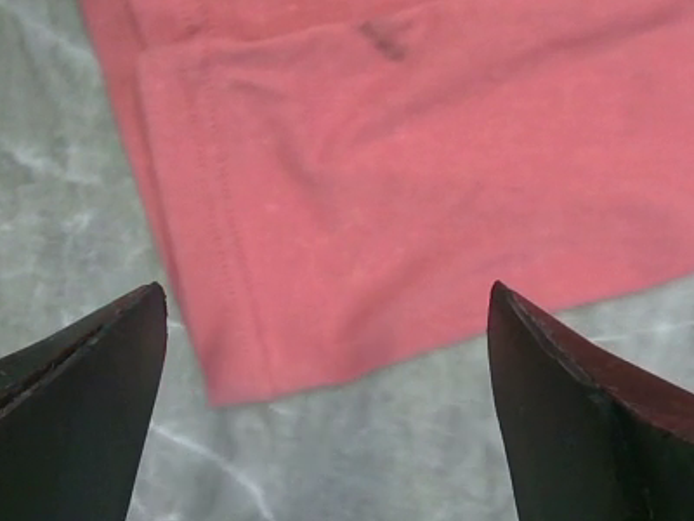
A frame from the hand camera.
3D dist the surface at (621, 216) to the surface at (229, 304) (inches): 5
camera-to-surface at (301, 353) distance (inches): 9
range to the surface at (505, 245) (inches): 9
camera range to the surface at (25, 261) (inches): 8
